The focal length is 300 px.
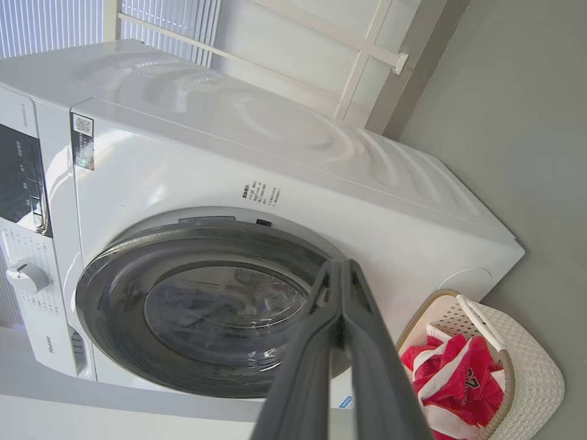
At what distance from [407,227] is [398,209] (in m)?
0.034

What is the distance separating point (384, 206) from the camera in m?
0.422

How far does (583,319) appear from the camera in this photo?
369mm

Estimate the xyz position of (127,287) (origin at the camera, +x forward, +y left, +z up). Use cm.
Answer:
(45.4, 23.7, -9.8)

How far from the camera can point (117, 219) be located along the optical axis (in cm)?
44.2

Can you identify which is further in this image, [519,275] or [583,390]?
[519,275]

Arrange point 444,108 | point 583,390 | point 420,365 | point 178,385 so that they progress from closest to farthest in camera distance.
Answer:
1. point 583,390
2. point 420,365
3. point 178,385
4. point 444,108

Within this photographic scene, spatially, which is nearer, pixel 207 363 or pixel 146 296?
pixel 146 296

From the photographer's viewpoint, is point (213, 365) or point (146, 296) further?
point (213, 365)

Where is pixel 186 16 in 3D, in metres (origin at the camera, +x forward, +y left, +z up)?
(1.086, 0.353, 0.675)

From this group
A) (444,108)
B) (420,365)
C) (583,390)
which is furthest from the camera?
(444,108)

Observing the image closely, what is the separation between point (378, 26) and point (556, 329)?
1150 millimetres

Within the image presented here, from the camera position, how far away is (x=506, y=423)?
12.20 inches

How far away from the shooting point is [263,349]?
633mm

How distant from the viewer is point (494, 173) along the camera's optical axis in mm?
624

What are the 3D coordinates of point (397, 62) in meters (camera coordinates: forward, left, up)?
(1.157, -0.398, 0.606)

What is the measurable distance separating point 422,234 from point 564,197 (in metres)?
0.262

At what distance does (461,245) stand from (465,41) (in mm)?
766

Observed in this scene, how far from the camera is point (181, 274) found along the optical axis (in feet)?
1.586

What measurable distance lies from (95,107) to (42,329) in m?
0.435

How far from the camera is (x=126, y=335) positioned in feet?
1.713

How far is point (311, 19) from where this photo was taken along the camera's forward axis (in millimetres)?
1118

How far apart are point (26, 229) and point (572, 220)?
0.829 metres
